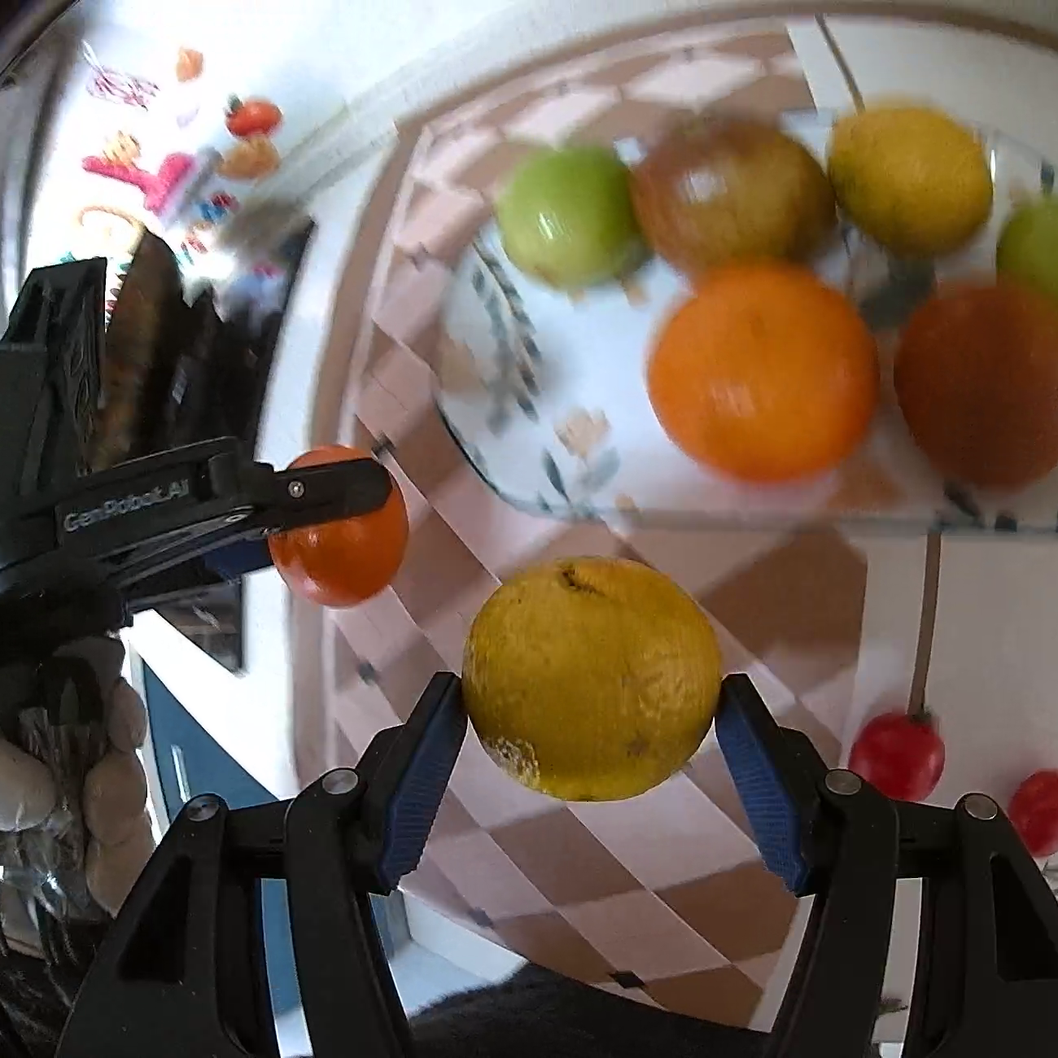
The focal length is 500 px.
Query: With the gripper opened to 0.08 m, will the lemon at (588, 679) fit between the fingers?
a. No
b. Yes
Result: b.
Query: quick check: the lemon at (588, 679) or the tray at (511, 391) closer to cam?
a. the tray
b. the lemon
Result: b.
